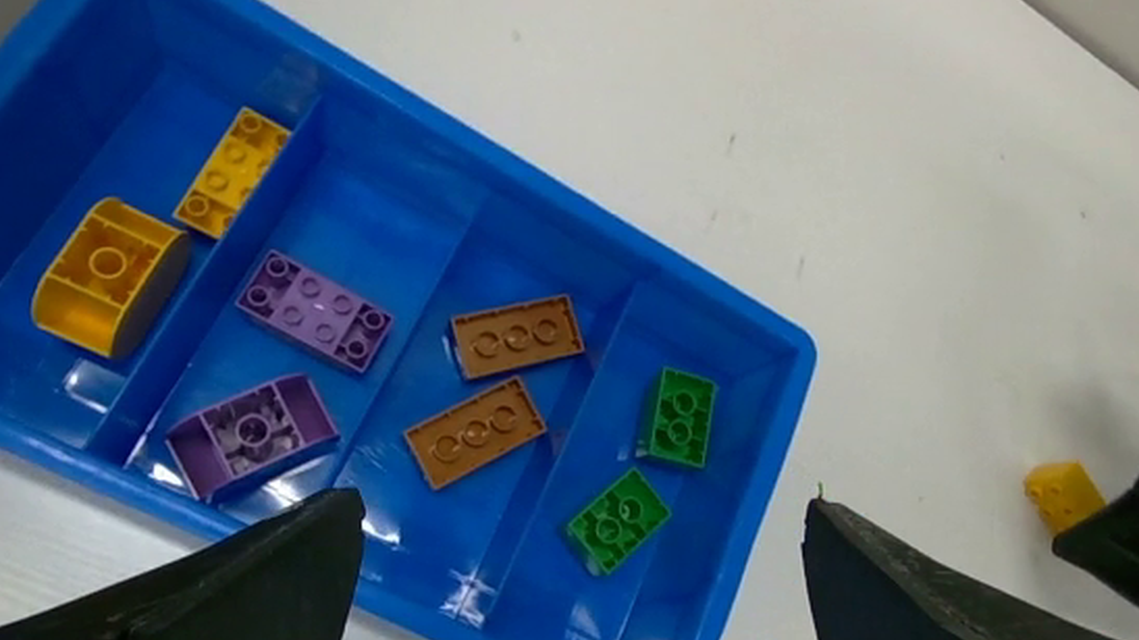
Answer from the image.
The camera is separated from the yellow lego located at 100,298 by 32 cm.
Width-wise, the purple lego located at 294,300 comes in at 3 cm.
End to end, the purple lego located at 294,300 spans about 6 cm.
